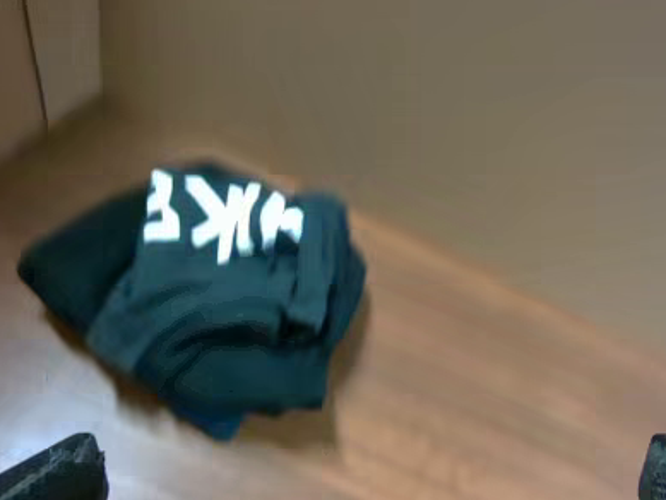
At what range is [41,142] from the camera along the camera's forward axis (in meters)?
0.78

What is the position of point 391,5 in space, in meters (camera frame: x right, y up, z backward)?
(0.064, 0.264, -0.604)

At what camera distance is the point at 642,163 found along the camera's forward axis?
60.3 cm

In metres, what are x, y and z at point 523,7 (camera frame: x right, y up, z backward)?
(0.192, 0.244, -0.548)

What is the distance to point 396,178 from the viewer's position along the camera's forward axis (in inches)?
29.94

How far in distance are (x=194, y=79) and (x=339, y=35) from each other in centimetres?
24.1

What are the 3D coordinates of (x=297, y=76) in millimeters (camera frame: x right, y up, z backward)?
(-44, 220, -715)

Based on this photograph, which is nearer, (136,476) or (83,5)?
(136,476)

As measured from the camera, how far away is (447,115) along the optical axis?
26.15 inches

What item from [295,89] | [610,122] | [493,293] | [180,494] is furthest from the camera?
[493,293]

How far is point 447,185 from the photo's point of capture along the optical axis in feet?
2.41

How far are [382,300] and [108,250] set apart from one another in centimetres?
34.3

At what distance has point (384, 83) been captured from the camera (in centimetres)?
67.1

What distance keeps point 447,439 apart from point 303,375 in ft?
0.68

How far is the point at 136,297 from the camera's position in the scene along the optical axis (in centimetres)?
51.5

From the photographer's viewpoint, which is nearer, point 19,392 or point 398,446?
point 19,392

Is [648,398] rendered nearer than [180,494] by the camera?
No

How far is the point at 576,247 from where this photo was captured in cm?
71.6

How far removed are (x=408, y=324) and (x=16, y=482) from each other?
2.177ft

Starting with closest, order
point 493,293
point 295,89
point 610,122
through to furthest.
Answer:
point 610,122, point 295,89, point 493,293

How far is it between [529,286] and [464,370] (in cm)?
18.6

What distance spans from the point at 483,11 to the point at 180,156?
46.4 cm

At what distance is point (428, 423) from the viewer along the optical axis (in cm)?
63.8
